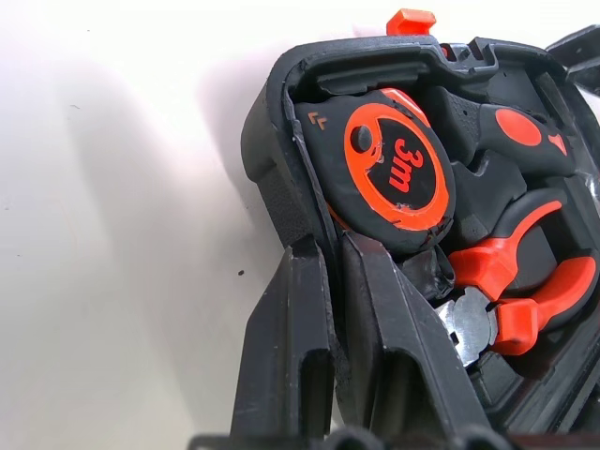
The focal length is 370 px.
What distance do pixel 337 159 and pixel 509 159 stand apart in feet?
0.321

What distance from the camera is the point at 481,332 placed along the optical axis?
0.123 metres

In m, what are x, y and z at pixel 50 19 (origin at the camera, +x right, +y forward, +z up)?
(-0.079, 0.117, 0.067)

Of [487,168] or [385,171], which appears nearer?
[385,171]

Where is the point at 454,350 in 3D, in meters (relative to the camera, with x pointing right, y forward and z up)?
(0.027, 0.064, -0.021)

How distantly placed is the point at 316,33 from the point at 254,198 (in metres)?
0.093

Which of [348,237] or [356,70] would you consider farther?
[356,70]

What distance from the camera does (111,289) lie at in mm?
101

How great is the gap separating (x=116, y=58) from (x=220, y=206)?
2.40 inches

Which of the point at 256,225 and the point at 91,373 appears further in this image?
the point at 256,225

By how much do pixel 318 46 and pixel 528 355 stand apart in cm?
13.2

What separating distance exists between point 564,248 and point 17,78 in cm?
21.9

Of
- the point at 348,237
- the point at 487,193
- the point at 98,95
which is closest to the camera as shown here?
the point at 348,237

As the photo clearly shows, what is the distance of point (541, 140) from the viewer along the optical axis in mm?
173

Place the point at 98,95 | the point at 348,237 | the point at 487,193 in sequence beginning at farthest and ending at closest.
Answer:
1. the point at 487,193
2. the point at 98,95
3. the point at 348,237

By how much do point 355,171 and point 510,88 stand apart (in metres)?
0.131

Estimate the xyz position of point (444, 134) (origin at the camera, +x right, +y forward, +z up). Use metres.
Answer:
(0.057, 0.146, 0.037)

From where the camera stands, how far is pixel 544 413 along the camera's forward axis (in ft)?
0.398

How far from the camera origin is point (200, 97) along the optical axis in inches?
5.15

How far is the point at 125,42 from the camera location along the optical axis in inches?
4.94

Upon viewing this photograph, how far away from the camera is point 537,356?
0.444 feet

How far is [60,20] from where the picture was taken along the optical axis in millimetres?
118

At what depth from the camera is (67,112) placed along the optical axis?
110mm
